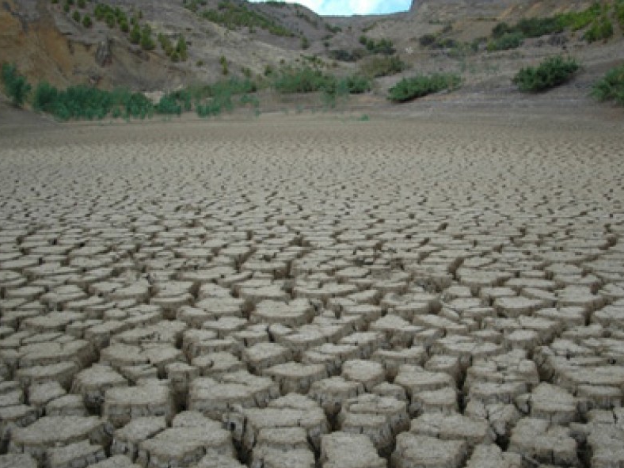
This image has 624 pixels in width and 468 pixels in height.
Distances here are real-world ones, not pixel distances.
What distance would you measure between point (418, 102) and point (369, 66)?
432 inches

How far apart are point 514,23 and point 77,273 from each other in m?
44.7

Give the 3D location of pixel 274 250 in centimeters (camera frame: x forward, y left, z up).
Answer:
(406, 21, -9)

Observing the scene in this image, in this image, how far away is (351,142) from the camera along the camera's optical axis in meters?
11.5

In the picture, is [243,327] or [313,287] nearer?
[243,327]

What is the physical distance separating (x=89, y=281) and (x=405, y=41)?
54.2 metres

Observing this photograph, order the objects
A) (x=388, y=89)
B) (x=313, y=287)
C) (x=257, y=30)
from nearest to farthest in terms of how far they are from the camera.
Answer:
(x=313, y=287) → (x=388, y=89) → (x=257, y=30)

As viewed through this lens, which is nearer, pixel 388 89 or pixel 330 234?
pixel 330 234

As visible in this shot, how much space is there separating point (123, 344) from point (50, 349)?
0.25 meters

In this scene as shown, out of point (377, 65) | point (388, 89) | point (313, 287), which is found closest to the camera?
point (313, 287)

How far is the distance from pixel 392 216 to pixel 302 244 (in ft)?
3.48

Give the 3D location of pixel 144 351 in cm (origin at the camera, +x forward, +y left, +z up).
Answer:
(254, 59, -42)

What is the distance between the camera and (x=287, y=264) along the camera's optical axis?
12.3 ft

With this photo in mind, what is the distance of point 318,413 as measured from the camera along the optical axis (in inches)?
79.7

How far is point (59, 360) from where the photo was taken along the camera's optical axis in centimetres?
246

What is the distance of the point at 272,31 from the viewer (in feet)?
187

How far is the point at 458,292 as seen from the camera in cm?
317

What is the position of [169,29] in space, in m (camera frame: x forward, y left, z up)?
(41.29, 8.17, 11.76)

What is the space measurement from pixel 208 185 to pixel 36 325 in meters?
4.12

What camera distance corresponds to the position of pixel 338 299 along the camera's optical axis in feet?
10.1

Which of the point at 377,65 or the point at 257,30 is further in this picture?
the point at 257,30

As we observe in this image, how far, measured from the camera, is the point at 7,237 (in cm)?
449

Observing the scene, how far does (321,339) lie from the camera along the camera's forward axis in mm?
2619
